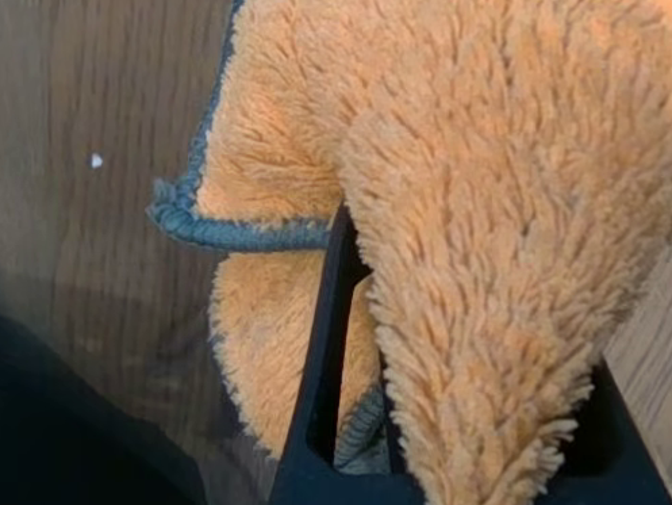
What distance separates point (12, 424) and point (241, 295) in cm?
41.4

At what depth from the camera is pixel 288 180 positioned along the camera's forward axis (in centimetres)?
13.4

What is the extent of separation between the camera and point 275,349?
13.9 cm

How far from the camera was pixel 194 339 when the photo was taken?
1.835ft

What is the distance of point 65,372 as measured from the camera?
59.0 centimetres

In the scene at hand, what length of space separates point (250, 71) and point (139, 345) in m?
0.46

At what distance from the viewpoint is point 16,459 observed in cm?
47.7

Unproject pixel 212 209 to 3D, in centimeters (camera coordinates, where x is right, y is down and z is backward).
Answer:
(-2.0, -0.7, -14.3)

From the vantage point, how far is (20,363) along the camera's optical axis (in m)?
0.59

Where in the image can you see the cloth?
[523, 54]

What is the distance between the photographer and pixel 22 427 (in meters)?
0.51

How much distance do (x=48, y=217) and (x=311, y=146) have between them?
0.43m

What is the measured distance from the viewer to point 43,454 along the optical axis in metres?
0.50

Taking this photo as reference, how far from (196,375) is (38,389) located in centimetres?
11.5

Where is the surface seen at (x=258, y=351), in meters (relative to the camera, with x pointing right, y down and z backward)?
(-0.013, 0.016, -0.141)
